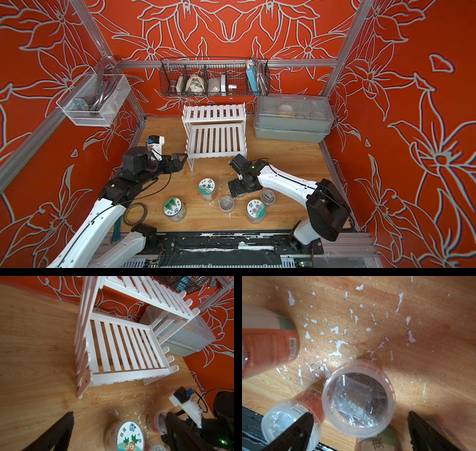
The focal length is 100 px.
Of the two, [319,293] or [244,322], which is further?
[319,293]

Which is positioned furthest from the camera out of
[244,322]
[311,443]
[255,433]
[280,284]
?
[255,433]

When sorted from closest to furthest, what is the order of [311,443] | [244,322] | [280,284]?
1. [244,322]
2. [311,443]
3. [280,284]

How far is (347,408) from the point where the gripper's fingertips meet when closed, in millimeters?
16

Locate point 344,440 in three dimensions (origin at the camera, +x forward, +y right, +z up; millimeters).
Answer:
(196, -29, -141)

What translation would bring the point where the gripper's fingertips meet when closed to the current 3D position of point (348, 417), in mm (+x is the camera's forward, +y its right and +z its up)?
(7, -12, -4)

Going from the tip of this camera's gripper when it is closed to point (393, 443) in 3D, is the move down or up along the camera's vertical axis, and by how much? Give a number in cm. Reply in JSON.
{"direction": "down", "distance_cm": 6.0}

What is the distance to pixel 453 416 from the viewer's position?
0.147m

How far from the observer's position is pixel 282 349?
0.129 m

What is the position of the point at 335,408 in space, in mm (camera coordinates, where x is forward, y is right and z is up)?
(102, -25, -44)

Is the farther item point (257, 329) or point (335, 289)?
point (335, 289)

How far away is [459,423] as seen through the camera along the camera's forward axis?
5.85 inches

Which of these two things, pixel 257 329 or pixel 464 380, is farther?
pixel 464 380

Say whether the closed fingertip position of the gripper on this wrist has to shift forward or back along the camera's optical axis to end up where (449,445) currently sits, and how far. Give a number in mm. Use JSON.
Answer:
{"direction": "back", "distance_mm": 37}

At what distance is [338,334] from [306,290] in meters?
0.071

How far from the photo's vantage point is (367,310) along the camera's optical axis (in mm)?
129

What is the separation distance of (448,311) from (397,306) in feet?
0.196

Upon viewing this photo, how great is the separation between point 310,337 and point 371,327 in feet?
0.310

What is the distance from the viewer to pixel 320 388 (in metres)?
0.161

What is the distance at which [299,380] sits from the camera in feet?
0.574

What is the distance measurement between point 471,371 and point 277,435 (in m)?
0.258

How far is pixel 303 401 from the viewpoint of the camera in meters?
0.125

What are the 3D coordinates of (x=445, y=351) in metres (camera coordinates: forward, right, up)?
(0.127, 0.113, 0.015)

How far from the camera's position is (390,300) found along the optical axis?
12.2 cm

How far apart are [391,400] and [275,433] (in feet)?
0.469

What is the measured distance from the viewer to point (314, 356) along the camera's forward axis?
15.8 centimetres

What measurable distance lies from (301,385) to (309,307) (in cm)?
12.4
